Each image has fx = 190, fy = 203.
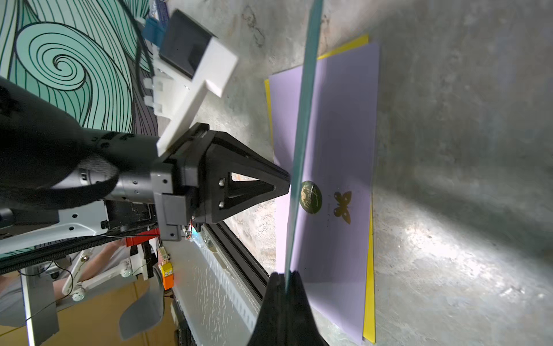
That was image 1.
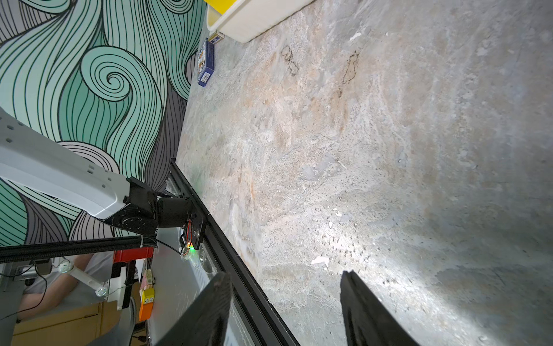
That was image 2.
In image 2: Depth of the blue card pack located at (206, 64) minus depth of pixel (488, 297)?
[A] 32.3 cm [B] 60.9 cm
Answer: A
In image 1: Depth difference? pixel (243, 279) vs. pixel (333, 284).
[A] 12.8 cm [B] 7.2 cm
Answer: A
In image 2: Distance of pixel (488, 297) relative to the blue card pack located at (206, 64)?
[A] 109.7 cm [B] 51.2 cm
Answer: B
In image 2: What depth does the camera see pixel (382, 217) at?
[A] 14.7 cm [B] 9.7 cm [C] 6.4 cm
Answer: A
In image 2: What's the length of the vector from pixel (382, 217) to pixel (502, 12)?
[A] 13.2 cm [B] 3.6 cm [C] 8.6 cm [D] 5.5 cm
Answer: A
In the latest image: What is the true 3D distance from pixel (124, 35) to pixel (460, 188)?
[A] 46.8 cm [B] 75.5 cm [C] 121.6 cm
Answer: B
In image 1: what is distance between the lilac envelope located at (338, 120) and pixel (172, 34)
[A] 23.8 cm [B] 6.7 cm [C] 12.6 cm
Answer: C
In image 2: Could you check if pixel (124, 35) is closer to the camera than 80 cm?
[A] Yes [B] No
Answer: A
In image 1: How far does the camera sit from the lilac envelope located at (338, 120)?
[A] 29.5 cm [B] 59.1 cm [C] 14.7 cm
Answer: C
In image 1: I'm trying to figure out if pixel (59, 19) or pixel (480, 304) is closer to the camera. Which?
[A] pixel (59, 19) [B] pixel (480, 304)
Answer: B
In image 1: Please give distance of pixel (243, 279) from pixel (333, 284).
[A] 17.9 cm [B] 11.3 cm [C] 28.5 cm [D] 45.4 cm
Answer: A
